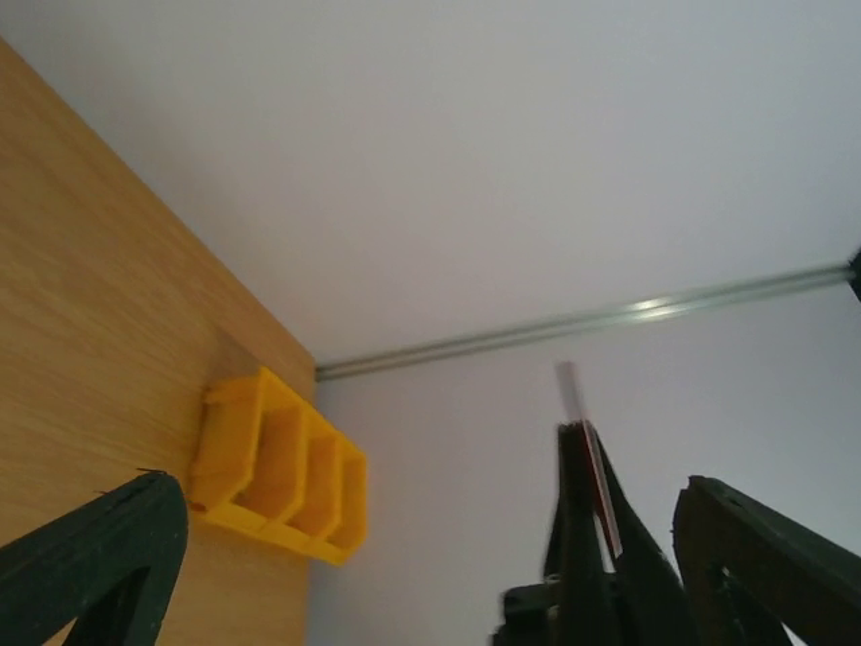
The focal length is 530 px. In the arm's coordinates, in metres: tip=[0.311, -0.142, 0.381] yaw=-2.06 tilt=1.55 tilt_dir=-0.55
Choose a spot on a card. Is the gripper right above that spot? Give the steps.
Card: pixel (602, 487)
Spot straight below the gripper: left of the picture
Gap right in the picture ≈ 0.074 m
Gap up in the picture ≈ 0.061 m
Picture right, in the arm's axes = (cos(yaw), sin(yaw)) = (cos(-2.06), sin(-2.06)) = (-0.470, -0.883)
Picture up, in the arm's axes = (-sin(yaw), cos(yaw)) = (0.883, -0.470)
Move = gap right × picture right + gap up × picture up = 0.074 × (-0.470, -0.883) + 0.061 × (0.883, -0.470) = (0.019, -0.094) m
Target = tip + move = (0.311, -0.142) + (0.019, -0.094) = (0.330, -0.236) m
Length of the move = √(0.019² + (-0.094)²) = 0.096 m
Lined up (within 0.02 m)? 0.096 ≥ 0.02, so no
